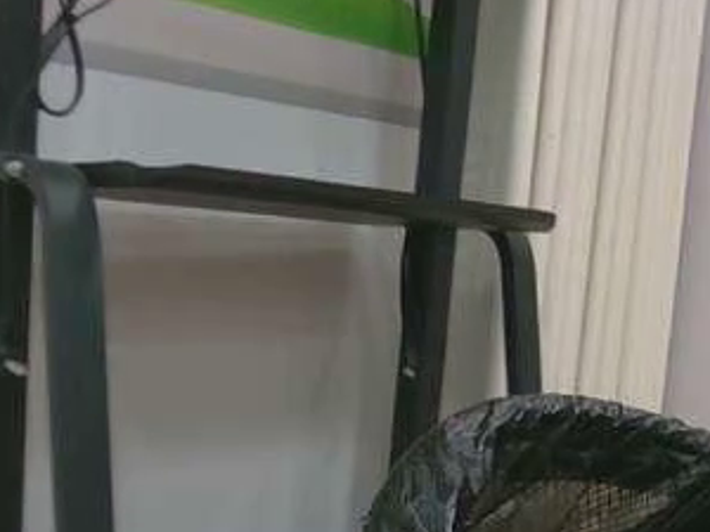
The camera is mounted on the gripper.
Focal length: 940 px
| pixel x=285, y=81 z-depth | 1093 mm. |
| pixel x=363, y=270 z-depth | 1193 mm. |
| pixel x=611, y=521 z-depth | 270 mm. |
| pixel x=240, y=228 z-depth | 1066 mm. |
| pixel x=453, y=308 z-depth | 1203 mm. |
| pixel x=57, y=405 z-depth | 638 mm. |
